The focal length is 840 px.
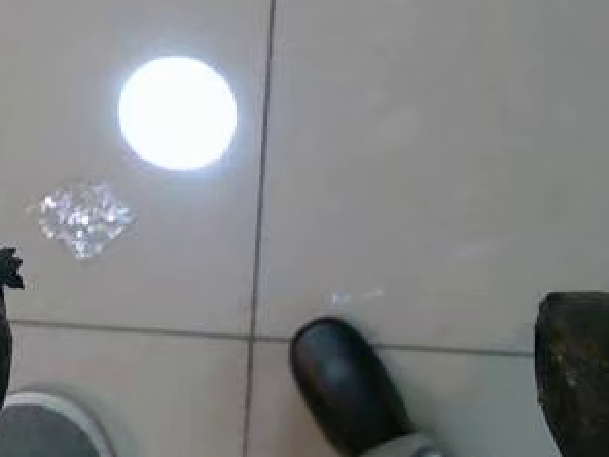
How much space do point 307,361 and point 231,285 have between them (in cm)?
8.3

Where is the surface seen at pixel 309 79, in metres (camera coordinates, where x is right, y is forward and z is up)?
(0.003, 0.639, 0.113)

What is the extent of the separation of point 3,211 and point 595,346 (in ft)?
1.972

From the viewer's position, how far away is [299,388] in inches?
24.72

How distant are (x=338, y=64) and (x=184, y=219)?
16.6 cm

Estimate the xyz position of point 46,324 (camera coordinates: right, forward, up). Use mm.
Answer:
(-201, 635, -75)

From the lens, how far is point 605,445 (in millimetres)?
89

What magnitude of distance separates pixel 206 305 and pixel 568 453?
55.4cm

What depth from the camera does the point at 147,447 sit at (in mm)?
641

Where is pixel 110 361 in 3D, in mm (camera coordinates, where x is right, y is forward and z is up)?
(-151, 639, -104)

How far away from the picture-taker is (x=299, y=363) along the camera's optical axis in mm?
622

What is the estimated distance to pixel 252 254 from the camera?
25.33 inches

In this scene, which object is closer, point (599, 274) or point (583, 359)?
point (583, 359)

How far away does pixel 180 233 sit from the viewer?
639 millimetres

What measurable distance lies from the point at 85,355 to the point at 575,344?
0.585 metres

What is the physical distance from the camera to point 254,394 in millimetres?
646

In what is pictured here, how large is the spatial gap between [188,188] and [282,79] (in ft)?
0.360

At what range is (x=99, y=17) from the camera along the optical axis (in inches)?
24.72

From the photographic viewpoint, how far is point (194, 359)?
0.643 m

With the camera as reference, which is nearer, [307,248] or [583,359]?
[583,359]
